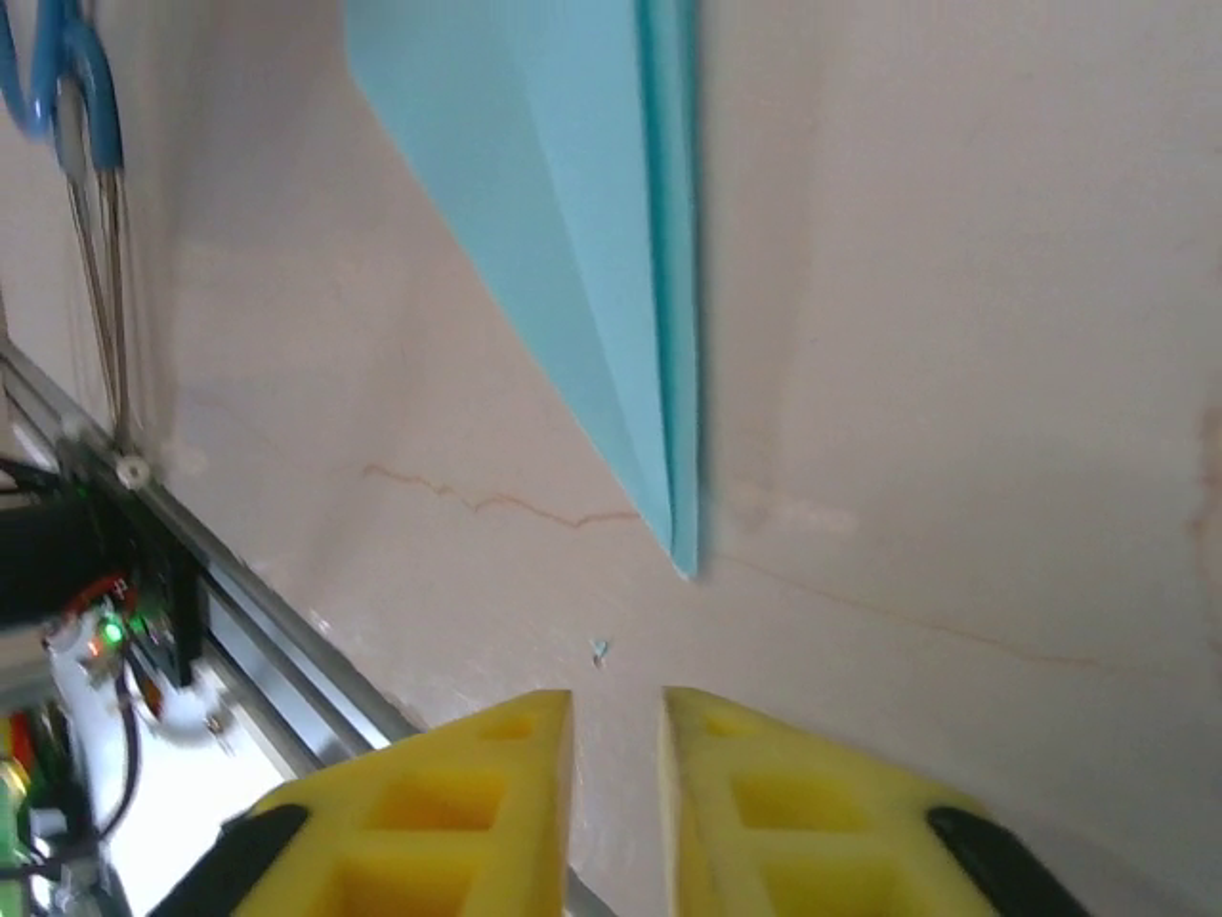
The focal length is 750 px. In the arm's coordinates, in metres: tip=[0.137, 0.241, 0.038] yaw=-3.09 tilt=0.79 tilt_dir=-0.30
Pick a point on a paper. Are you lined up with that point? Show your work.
Paper: pixel (541, 115)
Where the gripper would land if it went straight down: (754, 645)
Offset right in the picture: about -0.045 m
Offset up in the picture: about 0.082 m
Picture right, in the arm's axes = (cos(yaw), sin(yaw)) = (cos(-3.09), sin(-3.09)) = (-0.999, -0.052)
Picture up, in the arm's axes = (-sin(yaw), cos(yaw)) = (0.052, -0.999)
Move = offset right * picture right + offset up * picture up = -0.045 * (-0.999, -0.052) + 0.082 * (0.052, -0.999) = (0.049, -0.080) m
Goal = tip + move = (0.137, 0.241) + (0.049, -0.080) = (0.186, 0.161) m
Length of the move = sqrt(0.049^2 + (-0.080)^2) = 0.094 m
Lined up (within 0.02 m)? 0.094 >= 0.02, so no
